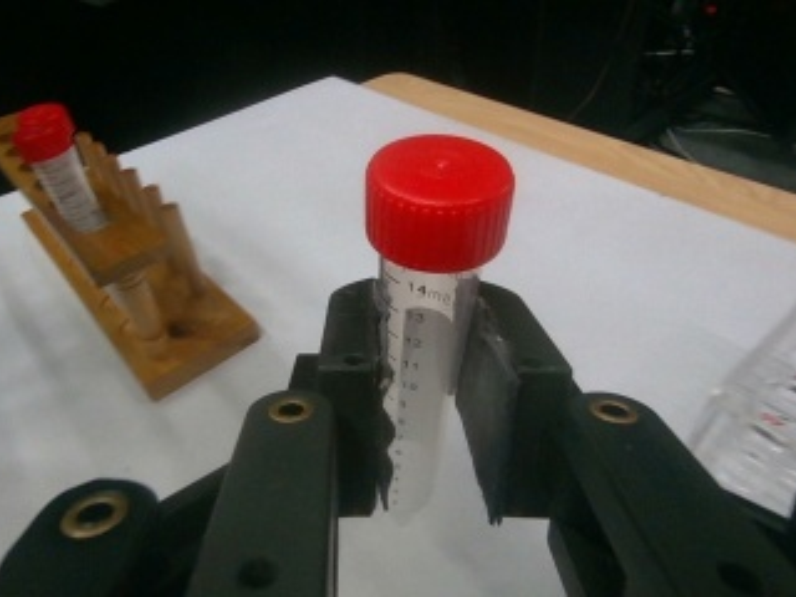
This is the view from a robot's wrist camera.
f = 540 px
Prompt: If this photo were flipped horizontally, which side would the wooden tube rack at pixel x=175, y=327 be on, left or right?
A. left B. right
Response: B. right

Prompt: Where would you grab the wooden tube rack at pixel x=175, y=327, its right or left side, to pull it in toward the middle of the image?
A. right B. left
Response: A. right

